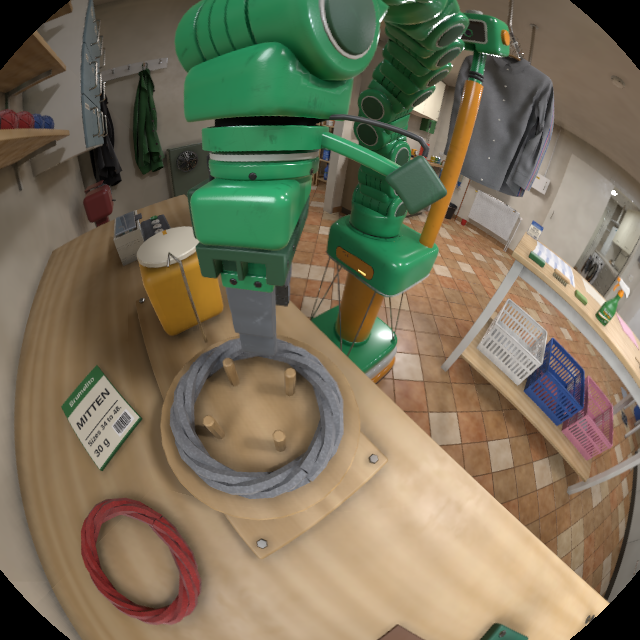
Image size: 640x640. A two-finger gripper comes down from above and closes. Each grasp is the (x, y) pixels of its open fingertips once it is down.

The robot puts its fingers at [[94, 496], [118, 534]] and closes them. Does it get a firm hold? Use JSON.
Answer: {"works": true}

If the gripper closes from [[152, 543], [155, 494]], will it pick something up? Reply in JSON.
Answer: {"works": true}

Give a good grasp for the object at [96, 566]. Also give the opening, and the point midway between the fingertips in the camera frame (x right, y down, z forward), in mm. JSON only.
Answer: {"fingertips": [[111, 491], [122, 525]], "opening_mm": 45, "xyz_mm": [-234, 217, 149]}

